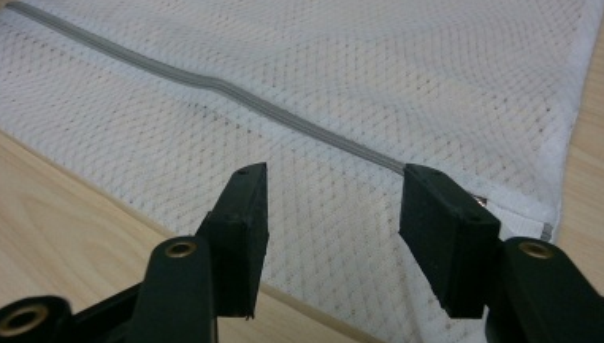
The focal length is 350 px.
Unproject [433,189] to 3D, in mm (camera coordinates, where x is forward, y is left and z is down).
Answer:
(84, -32, 4)

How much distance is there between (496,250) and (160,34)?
0.827 feet

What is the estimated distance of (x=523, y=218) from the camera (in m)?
0.16

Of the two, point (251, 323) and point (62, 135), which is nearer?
point (251, 323)

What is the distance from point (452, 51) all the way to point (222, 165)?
0.551 feet

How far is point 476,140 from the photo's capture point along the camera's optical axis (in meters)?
0.19

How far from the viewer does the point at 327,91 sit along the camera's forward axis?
0.21 m

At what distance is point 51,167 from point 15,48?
11.8cm

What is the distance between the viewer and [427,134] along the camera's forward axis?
19.1 cm

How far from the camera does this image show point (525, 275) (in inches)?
2.35

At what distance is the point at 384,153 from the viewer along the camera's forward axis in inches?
7.27

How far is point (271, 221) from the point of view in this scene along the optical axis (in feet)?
0.54

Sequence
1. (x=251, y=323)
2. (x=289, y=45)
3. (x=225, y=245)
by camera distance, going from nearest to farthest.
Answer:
1. (x=225, y=245)
2. (x=251, y=323)
3. (x=289, y=45)

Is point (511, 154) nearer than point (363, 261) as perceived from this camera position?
No

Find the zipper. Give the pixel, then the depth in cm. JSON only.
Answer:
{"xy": [208, 86], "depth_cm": 21.4}

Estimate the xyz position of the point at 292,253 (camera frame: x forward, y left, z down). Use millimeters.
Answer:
(156, 4, 37)

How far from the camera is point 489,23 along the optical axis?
9.53 inches

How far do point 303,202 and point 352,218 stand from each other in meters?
0.03
